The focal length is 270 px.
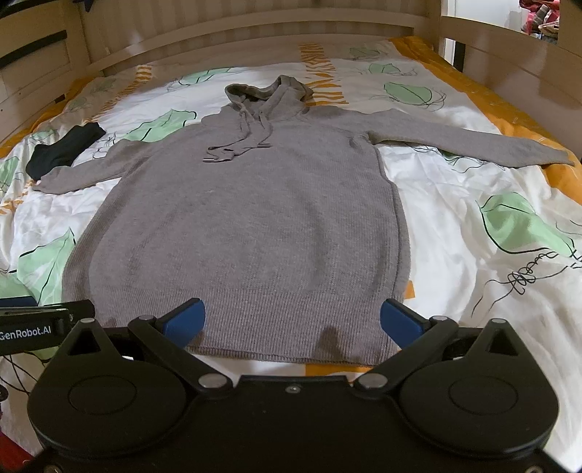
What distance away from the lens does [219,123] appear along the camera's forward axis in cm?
49.9

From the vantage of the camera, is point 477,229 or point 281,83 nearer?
point 477,229

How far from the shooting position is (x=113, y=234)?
30.0 centimetres

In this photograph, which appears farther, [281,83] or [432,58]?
[432,58]

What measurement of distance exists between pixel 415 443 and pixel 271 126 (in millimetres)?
500

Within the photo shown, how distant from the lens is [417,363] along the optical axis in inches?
2.44

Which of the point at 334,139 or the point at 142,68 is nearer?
the point at 334,139

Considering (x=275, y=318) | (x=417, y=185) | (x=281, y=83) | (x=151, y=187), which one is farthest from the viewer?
(x=281, y=83)

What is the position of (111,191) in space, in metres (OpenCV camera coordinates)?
(-0.292, -0.078, 0.357)

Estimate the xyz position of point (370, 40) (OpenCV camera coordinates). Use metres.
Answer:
(0.348, -0.911, 0.954)

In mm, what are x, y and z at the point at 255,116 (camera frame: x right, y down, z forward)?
(-77, -248, 498)

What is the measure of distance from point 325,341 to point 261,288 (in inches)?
2.88

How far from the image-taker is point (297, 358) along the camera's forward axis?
19.4 cm

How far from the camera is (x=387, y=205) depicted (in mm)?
284

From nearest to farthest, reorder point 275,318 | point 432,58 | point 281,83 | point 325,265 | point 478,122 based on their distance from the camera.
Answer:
point 275,318 → point 325,265 → point 478,122 → point 281,83 → point 432,58

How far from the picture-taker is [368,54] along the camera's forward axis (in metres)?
0.865

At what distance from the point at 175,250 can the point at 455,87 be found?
77.7 centimetres

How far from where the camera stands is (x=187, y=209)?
1.048ft

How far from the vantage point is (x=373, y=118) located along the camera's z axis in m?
0.443

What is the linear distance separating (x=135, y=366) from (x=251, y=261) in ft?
0.657

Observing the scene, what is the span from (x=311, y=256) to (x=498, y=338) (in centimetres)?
19.2

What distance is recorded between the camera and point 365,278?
231mm

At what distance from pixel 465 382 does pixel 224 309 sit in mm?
204
